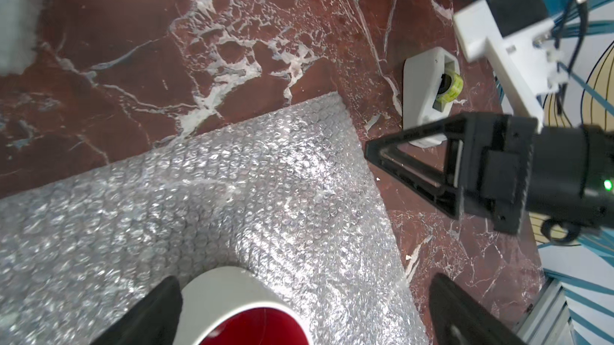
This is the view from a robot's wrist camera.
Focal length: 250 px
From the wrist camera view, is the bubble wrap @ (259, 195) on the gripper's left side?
yes

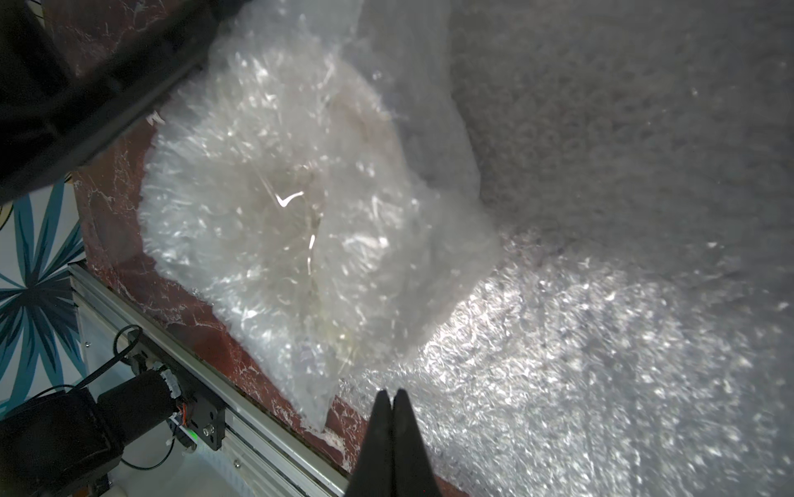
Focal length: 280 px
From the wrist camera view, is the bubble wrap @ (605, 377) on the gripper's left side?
no

